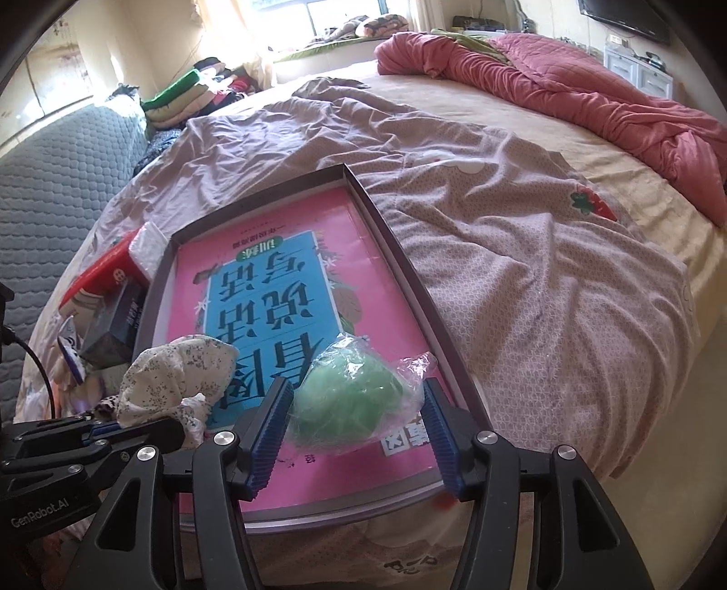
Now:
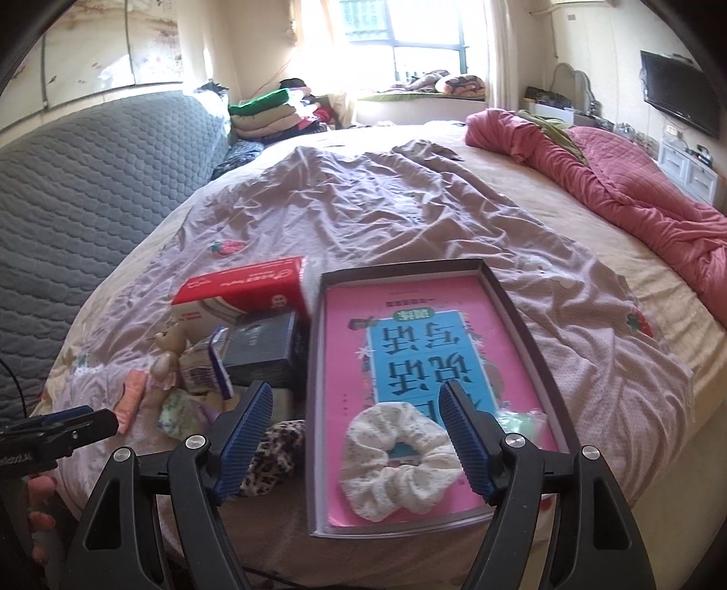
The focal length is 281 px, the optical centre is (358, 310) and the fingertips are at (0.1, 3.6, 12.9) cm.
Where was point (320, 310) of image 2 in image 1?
[167, 273]
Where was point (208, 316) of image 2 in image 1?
[83, 310]
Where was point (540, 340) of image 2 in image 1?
[425, 241]
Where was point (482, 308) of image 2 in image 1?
[344, 220]
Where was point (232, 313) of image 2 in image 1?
[94, 300]
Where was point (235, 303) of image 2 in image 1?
[92, 290]
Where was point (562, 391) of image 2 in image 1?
[454, 309]
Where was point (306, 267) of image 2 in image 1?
[145, 232]
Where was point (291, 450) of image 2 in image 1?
[106, 426]
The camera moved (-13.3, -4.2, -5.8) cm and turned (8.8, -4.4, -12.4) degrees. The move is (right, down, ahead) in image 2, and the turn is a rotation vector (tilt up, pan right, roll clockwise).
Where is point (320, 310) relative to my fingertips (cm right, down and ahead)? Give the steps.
Same point in image 1: (167, 273)
Lens distortion: too large to triangulate
Depth ≈ 33.3 cm
Right of the camera = (x - centre x) × depth / focal length = (320 - 358) × 33.3 / 281 = -4.5 cm
Down from the camera = (y - centre y) × depth / focal length = (310 - 310) × 33.3 / 281 = 0.0 cm
Offset = (right, down, depth) - fingertips = (-4.5, 0.0, 33.3) - (0.1, 3.6, 12.9) = (-4.6, -3.6, 20.4) cm
Would closing now pinch that exact spot? no
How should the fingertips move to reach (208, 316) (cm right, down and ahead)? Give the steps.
Same point in image 1: (83, 310)
Lens distortion: too large to triangulate
Depth ≈ 29.6 cm
Right of the camera ≈ -17.5 cm
Down from the camera ≈ 0.7 cm
Offset = (right, down, depth) - fingertips = (-17.5, 0.7, 29.6) - (0.1, 3.6, 12.9) = (-17.6, -2.9, 16.7) cm
Would closing now pinch that exact spot? no
